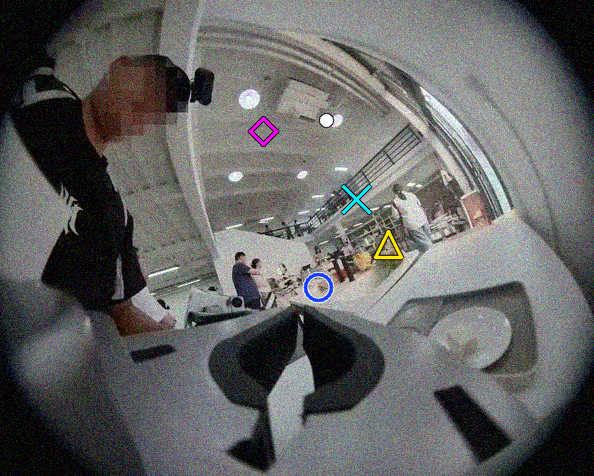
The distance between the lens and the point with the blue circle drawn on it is 1.19 m.
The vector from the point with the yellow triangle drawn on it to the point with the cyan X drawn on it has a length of 2.50 m.
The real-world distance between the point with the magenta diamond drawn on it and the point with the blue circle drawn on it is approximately 4.52 m.
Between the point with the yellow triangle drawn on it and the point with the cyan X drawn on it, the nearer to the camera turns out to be the point with the yellow triangle drawn on it.
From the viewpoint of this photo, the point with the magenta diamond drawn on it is 3.55 m away.
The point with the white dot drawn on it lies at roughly 3.89 m from the camera.
